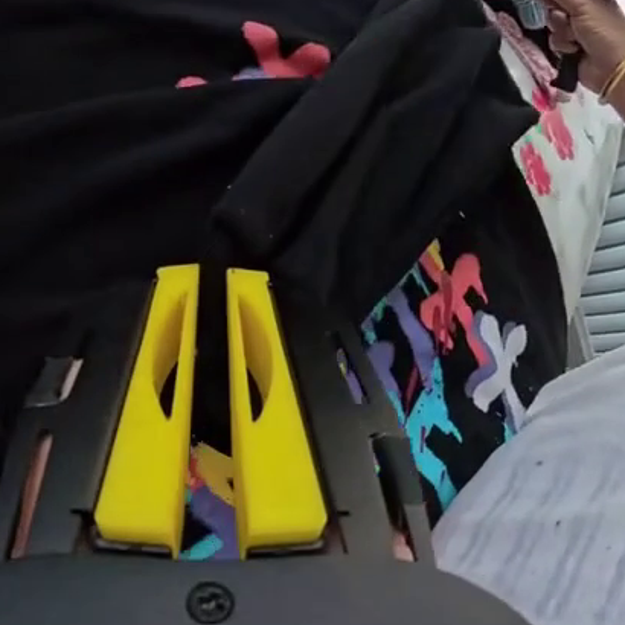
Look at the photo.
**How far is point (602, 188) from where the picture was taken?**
81.9 centimeters

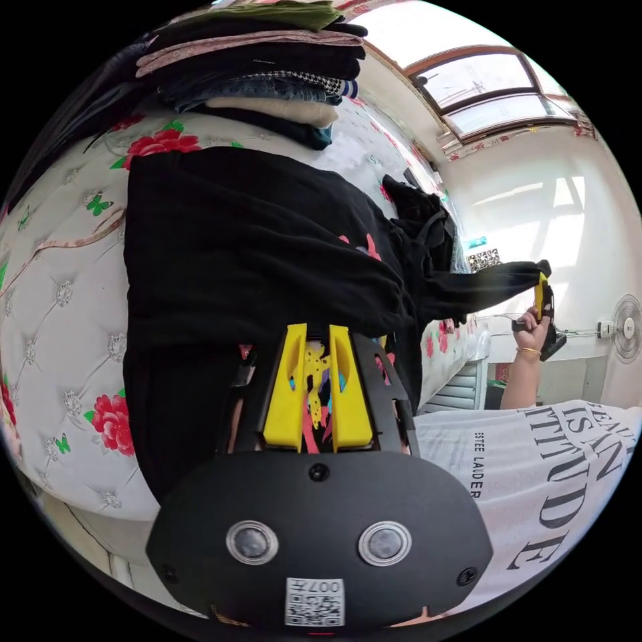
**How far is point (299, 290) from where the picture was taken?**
27.8 centimeters

